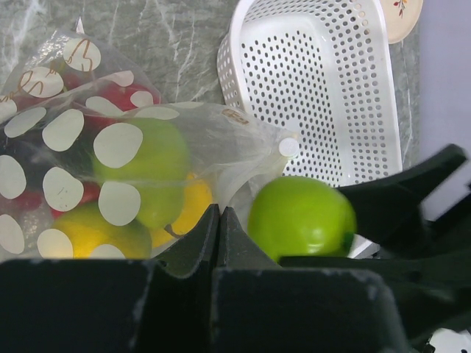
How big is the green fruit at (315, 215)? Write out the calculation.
True span ≈ 7.5 cm
Opposite edges: (249, 221), (354, 213)
Span in the image = √((354 - 249)² + (221 - 213)²) = 105 px
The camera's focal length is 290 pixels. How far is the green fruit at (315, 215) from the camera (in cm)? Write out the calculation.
Distance from the camera = focal length × true span / span in the image = 290 × 7.5 / 105 = 20.7 cm
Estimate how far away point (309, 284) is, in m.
0.032
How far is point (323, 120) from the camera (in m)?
0.450
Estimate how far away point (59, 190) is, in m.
0.184
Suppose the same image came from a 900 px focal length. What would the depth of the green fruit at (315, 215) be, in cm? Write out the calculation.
Distance from the camera = focal length × true span / span in the image = 900 × 7.5 / 105 = 64.3 cm
